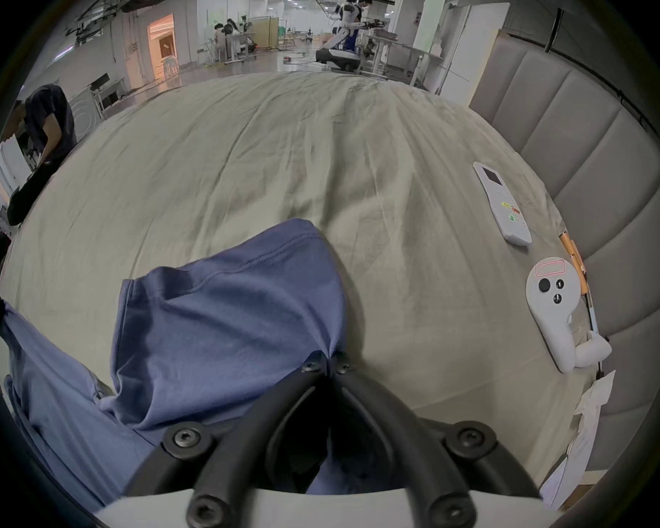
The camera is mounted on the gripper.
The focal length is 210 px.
Question: checking depth order, point <442, 323> or point <241, 95> nearer the camera? Tell me briefly.
Answer: point <442, 323>

Question: I want to know how far point <415, 282> is from the camera. Round it. Tell me briefly.
Answer: About 14 centimeters from the camera.

Question: From the camera, how far is point <296, 125>? Round it. Tell me briefly.
Answer: 22 centimeters from the camera.

Question: Estimate the true distance between point <261, 206> and point <415, 282>. Round it. Tell me briefly.
Answer: Around 13 centimeters, point to point.

Question: I want to know how far point <261, 206> is from the camera. Round it. Tell me briefly.
Answer: Approximately 15 centimeters.

Question: Measure the straight-line distance from point <164, 257> to point <296, 125>. Round it. Tell me briefly.
Answer: Estimated: 22 centimeters.

Question: Give me the depth of point <164, 257>. Round it. Tell me briefly.
Answer: Approximately 12 centimeters.

Question: Estimate depth: point <208, 243>. Round it. Answer in a sentence.
Answer: Its depth is about 13 centimeters.

